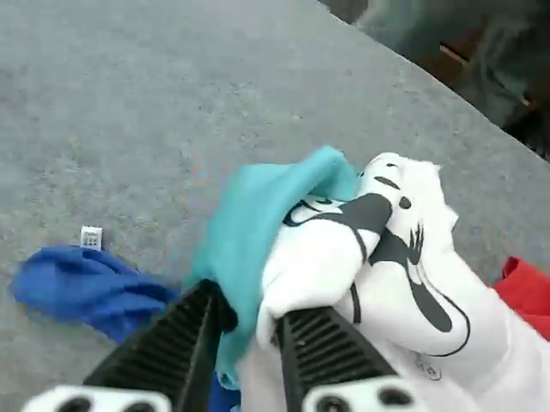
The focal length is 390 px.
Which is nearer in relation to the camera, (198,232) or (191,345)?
(191,345)

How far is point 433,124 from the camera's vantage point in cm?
33.0

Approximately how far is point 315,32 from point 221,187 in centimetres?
16.3

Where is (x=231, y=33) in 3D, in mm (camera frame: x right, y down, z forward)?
(-29, -143, 333)

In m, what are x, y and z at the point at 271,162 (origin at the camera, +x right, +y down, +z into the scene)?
(0.005, -0.031, 0.306)

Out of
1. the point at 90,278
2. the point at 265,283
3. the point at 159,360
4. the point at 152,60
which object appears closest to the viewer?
the point at 159,360

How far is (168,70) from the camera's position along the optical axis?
319mm

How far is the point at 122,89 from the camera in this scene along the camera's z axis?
31.1 cm

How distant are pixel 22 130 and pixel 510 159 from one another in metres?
0.39

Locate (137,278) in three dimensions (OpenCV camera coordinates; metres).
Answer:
(-0.082, 0.049, 0.251)

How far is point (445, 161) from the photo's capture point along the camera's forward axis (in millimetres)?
323

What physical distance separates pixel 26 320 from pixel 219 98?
211mm

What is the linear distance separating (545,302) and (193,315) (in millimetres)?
289

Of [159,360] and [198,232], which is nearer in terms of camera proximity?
[159,360]

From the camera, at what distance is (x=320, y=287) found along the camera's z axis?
0.10 metres

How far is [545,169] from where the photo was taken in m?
0.33

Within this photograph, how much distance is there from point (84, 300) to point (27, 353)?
2.21 inches

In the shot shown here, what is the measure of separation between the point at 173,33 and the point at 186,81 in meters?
0.04

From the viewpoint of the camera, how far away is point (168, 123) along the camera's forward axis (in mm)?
307

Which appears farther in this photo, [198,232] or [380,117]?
[380,117]

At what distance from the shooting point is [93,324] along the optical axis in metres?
0.25

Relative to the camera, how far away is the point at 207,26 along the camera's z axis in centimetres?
33.3

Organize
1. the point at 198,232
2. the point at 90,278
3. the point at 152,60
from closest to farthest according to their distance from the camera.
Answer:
the point at 90,278
the point at 198,232
the point at 152,60
